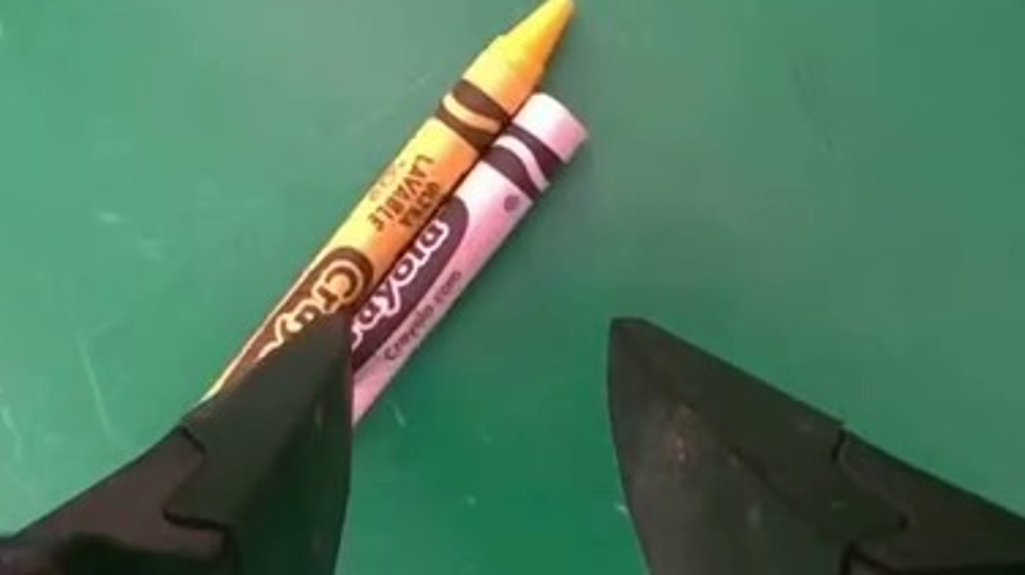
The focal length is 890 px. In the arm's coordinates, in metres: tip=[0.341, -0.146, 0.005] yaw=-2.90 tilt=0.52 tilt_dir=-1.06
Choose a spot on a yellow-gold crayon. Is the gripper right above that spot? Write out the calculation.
Yellow-gold crayon: at (423, 194)
Going straight down, the gripper lands at: (488, 354)
Gap right in the picture ≈ -0.007 m
Gap up in the picture ≈ 0.020 m
Picture right, in the arm's axes = (cos(yaw), sin(yaw)) = (cos(-2.90), sin(-2.90)) = (-0.971, -0.239)
Picture up, in the arm's axes = (-sin(yaw), cos(yaw)) = (0.239, -0.971)
Move = gap right × picture right + gap up × picture up = -0.007 × (-0.971, -0.239) + 0.020 × (0.239, -0.971) = (0.012, -0.018) m
Target = tip + move = (0.341, -0.146) + (0.012, -0.018) = (0.353, -0.164) m
Length of the move = √(0.012² + (-0.018)²) = 0.022 m
Lined up (within 0.02 m)? 0.022 ≥ 0.02, so no
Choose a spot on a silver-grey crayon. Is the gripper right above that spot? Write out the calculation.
Silver-grey crayon: at (462, 249)
Going straight down, the gripper lands at: (488, 354)
Gap right in the picture ≈ -0.003 m
Gap up in the picture ≈ 0.013 m
Picture right, in the arm's axes = (cos(yaw), sin(yaw)) = (cos(-2.90), sin(-2.90)) = (-0.971, -0.239)
Picture up, in the arm's axes = (-sin(yaw), cos(yaw)) = (0.239, -0.971)
Move = gap right × picture right + gap up × picture up = -0.003 × (-0.971, -0.239) + 0.013 × (0.239, -0.971) = (0.006, -0.012) m
Target = tip + move = (0.341, -0.146) + (0.006, -0.012) = (0.347, -0.158) m
Length of the move = √(0.006² + (-0.012)²) = 0.013 m
Lined up (within 0.02 m)? 0.013 < 0.02, so yes
